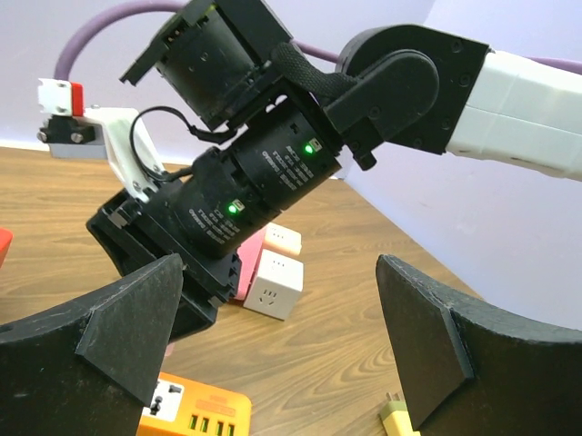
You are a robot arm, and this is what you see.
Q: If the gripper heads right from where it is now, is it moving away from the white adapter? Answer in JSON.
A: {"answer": true}
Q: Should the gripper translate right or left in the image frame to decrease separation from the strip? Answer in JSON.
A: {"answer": "left"}
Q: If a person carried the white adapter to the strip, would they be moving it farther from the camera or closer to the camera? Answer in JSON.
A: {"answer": "closer"}
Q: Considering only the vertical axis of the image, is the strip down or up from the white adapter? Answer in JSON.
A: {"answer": "down"}
